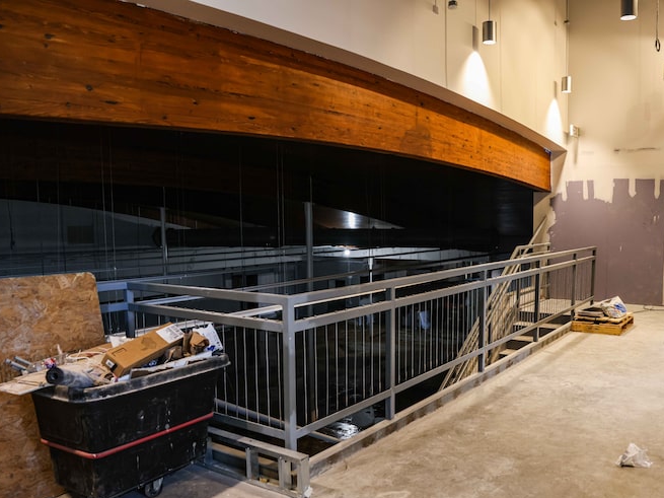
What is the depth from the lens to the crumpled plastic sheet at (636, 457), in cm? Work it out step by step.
Opposite edges: (617, 462), (652, 462)
Physical span parallel to the image plane ~ 22.0 cm
Span in the image = 652 - 617 = 35 px
Focal length ~ 550 px
Depth = focal length * physical span / span in the image = 550 * 22.0 / 35 = 345.7 cm
